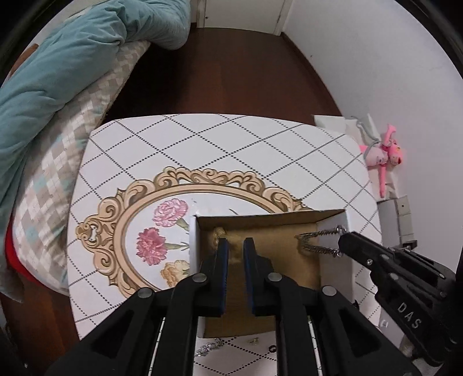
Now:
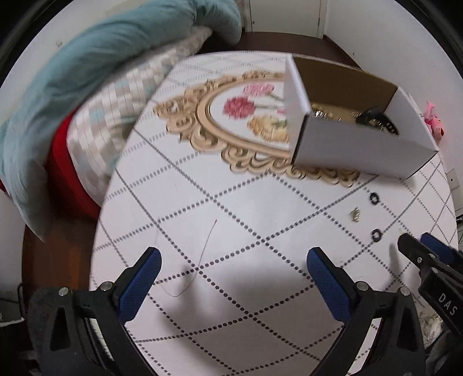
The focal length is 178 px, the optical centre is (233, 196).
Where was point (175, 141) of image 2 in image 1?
[105, 281]
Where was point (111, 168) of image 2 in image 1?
[64, 284]
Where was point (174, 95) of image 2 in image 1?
[90, 214]
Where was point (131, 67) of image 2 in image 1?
[46, 146]
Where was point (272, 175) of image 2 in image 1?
hidden
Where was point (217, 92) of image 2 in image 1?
[129, 214]
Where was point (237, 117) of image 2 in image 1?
[150, 262]
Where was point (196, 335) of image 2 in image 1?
out of view
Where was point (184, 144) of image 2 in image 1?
[114, 287]
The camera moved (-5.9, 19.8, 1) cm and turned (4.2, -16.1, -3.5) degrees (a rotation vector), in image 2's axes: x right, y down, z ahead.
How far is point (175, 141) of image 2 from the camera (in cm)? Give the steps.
Match in image 1: (105, 281)
Lens distortion: too large to triangulate
Depth by eye ≈ 20.6 cm
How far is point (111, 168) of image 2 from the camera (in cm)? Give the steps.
Match in image 1: (64, 284)
Lens distortion: too large to triangulate
Depth by eye ≈ 23.2 cm
